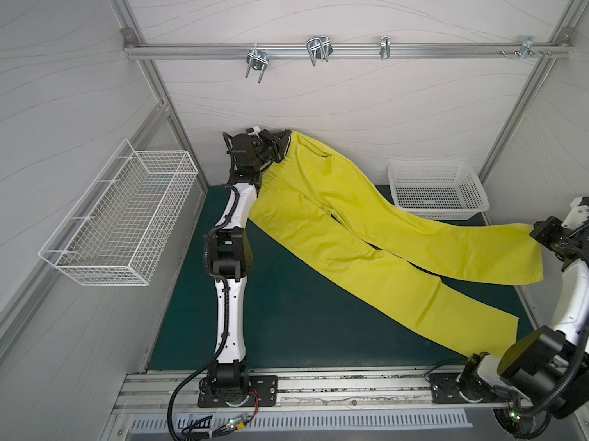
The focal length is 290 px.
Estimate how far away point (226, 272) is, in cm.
67.6
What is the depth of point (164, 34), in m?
0.814
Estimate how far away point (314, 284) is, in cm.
96.4
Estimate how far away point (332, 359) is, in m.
0.806
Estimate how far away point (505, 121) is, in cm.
103.4
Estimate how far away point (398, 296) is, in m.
0.939
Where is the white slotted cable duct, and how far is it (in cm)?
(446, 417), 72.1 cm
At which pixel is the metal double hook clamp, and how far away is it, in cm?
(320, 48), 78.1 cm
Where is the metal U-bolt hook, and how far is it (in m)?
(258, 59), 0.799 m
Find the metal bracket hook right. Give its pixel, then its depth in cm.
(528, 48), 77.7 cm
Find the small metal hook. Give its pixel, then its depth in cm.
(385, 49), 80.0 cm
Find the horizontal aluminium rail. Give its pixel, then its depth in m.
(131, 51), 0.787 m
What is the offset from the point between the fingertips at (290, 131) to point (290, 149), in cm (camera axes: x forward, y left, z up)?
1.6, 0.2, -5.5
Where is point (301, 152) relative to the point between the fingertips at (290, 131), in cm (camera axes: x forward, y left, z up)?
1.3, -3.5, -6.5
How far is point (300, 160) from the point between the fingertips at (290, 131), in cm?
9.9
